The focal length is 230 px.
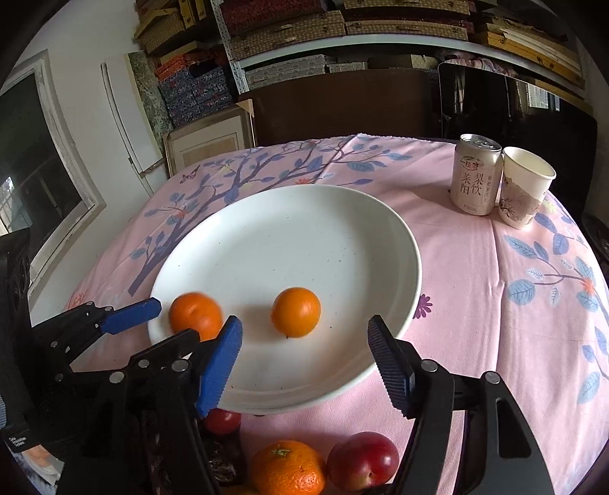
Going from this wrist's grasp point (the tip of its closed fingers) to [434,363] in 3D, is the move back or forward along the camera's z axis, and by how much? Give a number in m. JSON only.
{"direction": "back", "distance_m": 0.057}

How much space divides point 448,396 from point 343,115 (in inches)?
42.40

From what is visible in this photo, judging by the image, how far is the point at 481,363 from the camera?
0.13 m

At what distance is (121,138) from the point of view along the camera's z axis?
2.921 feet

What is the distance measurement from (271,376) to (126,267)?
0.32 m

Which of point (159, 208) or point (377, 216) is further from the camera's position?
point (159, 208)

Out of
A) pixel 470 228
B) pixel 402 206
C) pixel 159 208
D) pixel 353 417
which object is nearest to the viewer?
pixel 353 417

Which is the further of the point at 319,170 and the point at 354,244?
the point at 319,170

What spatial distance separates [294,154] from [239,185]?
123mm

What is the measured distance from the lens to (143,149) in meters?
1.06

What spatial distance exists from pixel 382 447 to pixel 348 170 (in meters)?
0.36

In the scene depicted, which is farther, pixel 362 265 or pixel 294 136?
pixel 294 136

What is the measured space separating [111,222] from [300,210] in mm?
1274

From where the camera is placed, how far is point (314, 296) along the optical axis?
0.17 m

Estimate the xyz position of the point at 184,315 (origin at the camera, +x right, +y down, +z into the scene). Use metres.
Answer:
(-0.091, 0.041, 0.155)

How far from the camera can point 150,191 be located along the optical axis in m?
1.18

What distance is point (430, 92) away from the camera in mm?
681

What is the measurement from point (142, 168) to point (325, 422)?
1.54 m

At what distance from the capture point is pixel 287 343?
0.575 ft

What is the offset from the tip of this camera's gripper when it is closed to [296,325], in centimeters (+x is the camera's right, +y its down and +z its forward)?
(-0.8, 1.0, 3.2)

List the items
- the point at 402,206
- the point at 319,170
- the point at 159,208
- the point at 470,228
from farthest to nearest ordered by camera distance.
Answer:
the point at 159,208 → the point at 319,170 → the point at 402,206 → the point at 470,228

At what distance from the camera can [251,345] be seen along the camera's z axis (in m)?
0.18

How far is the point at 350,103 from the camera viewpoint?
0.84m

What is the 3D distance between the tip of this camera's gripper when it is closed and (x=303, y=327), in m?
0.04

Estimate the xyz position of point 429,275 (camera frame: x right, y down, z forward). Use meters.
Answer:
(0.113, 0.014, 0.194)

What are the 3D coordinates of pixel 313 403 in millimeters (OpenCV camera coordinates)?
(4, 79, 112)

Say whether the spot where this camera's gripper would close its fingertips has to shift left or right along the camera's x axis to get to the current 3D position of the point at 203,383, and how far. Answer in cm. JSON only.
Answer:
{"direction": "left", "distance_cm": 3.6}
